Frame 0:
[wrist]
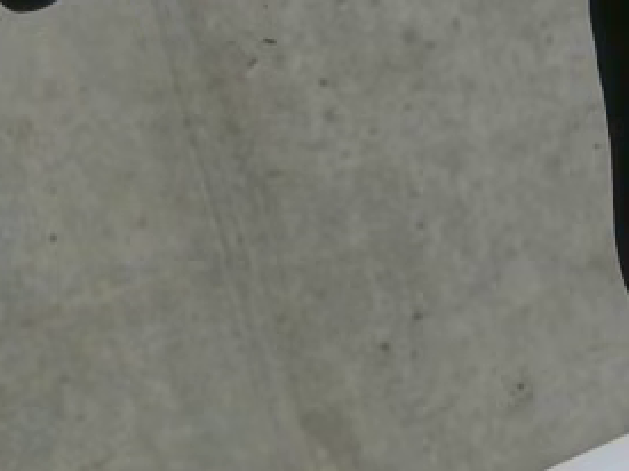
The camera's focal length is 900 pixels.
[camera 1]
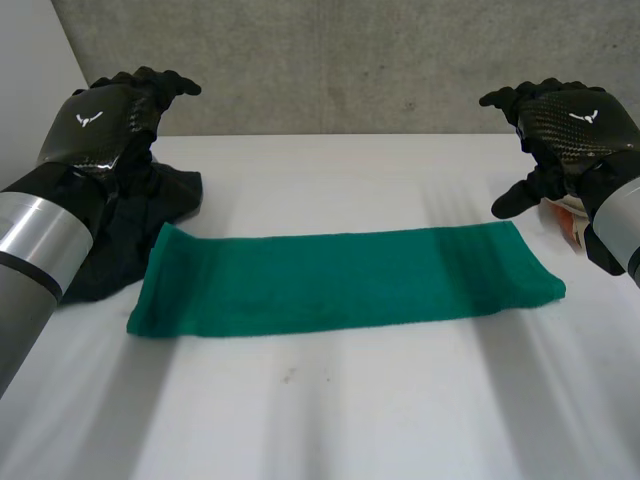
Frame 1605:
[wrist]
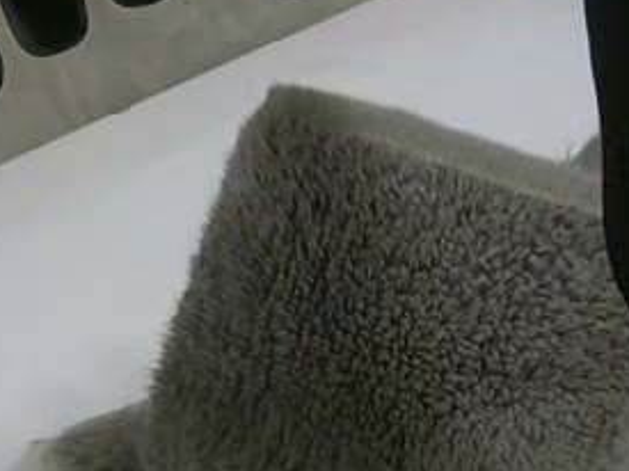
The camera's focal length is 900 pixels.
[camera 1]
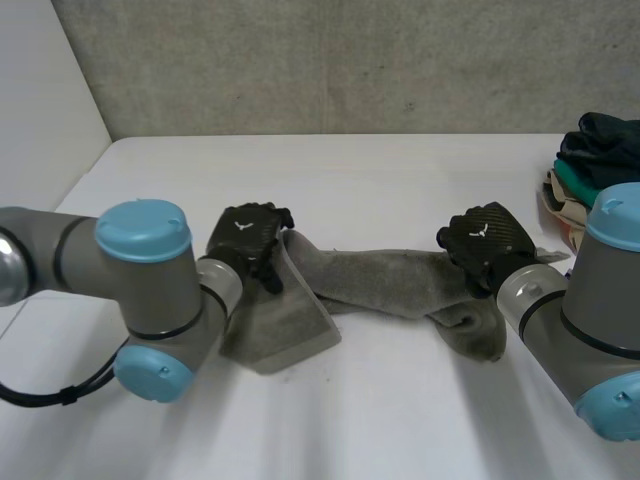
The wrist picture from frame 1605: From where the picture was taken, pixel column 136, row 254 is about 14.8 inches away.
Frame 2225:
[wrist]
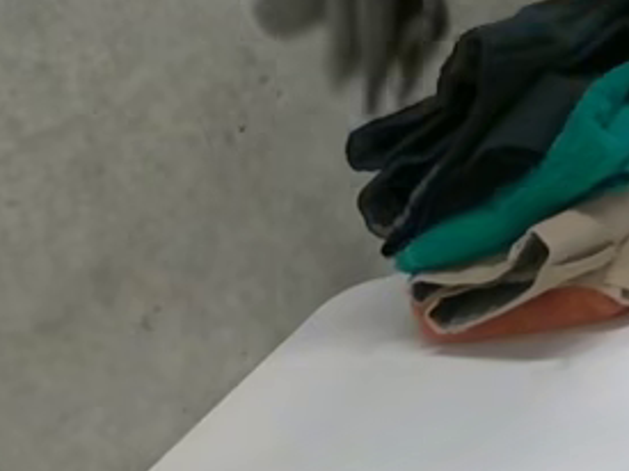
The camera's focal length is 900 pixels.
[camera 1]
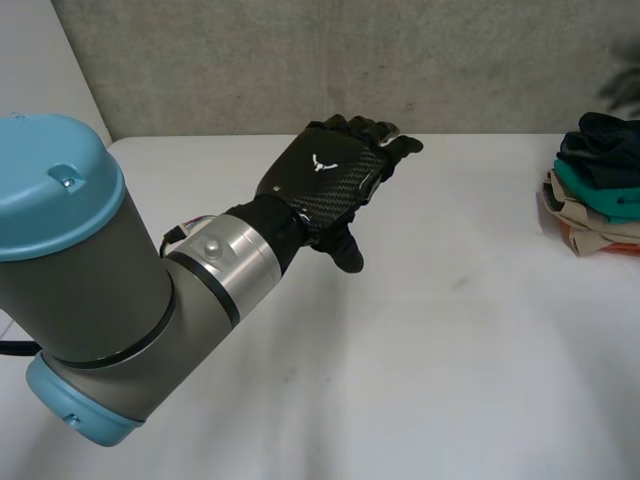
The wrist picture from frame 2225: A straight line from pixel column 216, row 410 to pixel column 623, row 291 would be 16.6 inches long.
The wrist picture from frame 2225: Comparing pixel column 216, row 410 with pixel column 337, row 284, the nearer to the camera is pixel column 216, row 410.
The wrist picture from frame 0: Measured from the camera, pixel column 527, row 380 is 31.8 inches away.
